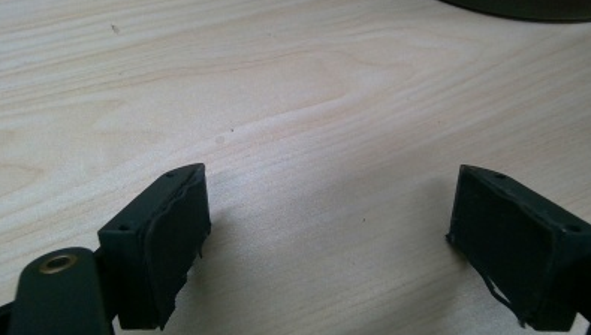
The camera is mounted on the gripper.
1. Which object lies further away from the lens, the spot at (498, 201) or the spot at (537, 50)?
The spot at (537, 50).
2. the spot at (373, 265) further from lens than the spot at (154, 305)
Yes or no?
Yes.
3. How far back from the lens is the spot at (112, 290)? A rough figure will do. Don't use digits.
Six centimetres.
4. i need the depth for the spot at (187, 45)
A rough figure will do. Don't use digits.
Fifteen centimetres.
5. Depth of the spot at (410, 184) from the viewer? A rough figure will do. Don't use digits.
Eleven centimetres.
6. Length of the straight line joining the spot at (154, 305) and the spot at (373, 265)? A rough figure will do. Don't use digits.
Six centimetres.
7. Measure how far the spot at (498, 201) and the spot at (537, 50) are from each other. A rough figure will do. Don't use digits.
Eleven centimetres.
